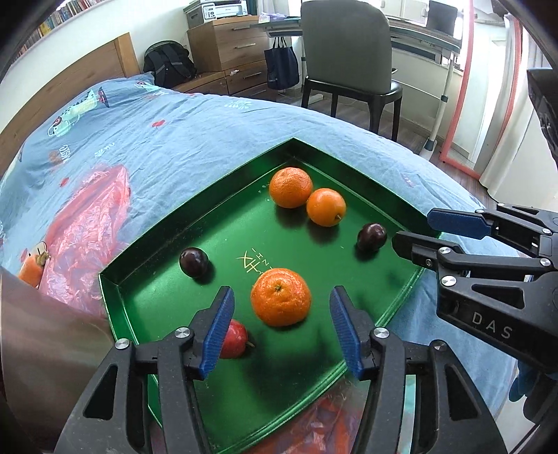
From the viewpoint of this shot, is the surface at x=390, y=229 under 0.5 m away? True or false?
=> true
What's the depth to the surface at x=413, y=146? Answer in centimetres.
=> roughly 112.7 cm
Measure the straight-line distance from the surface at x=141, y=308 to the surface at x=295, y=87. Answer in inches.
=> roughly 74.8 in
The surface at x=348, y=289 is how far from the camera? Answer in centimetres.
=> roughly 17.6 cm
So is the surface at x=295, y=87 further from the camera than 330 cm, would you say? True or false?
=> false
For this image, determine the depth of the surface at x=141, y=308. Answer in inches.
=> roughly 7.1 in
